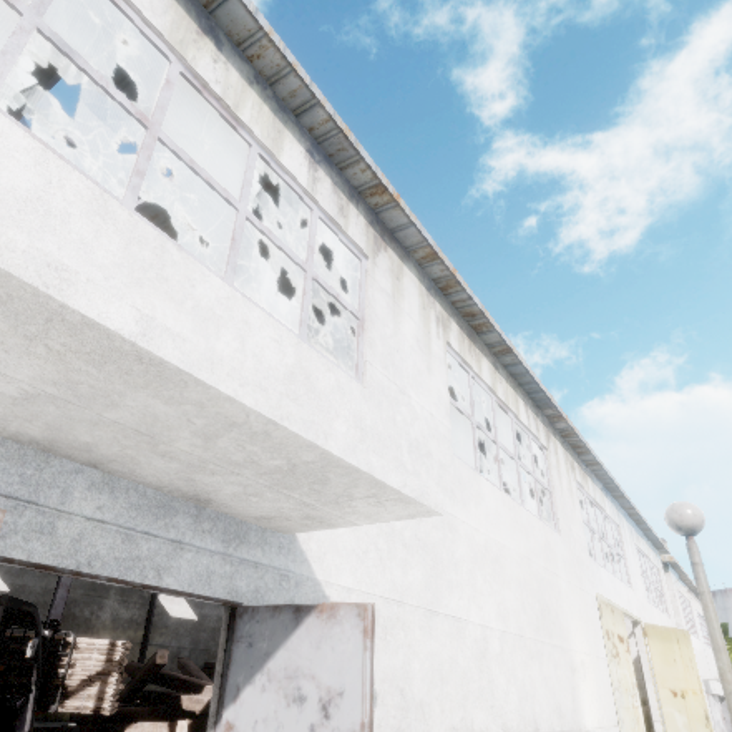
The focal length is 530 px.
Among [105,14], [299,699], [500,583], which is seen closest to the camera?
[299,699]

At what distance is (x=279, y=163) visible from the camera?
6.18 meters

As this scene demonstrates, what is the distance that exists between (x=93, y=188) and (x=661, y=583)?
1091 inches

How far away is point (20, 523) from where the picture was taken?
2.78 metres

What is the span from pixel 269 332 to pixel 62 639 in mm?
6065

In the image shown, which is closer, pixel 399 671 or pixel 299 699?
pixel 299 699

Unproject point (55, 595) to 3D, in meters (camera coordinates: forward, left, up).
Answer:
(10.18, 6.27, -4.63)

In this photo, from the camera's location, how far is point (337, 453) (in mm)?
2903

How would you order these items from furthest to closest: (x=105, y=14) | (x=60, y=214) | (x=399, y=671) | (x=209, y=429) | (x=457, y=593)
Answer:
(x=457, y=593), (x=105, y=14), (x=399, y=671), (x=60, y=214), (x=209, y=429)

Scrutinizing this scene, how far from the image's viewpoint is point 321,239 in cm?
876

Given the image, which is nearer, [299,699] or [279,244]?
[299,699]

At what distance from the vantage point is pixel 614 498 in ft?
63.7

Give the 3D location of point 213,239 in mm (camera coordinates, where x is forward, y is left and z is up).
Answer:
(9019, 2643, 2150)

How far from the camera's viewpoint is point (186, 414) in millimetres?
2491

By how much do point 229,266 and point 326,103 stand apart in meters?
2.96

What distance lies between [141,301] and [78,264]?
1.68 feet

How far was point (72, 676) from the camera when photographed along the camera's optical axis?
7446mm

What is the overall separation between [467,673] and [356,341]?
441 centimetres

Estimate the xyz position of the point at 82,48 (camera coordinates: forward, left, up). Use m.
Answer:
(6.18, 3.37, 3.74)

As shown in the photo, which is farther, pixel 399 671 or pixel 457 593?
pixel 457 593

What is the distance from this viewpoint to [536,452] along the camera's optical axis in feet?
48.2

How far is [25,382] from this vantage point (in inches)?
88.8

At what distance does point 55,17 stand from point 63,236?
4144 millimetres
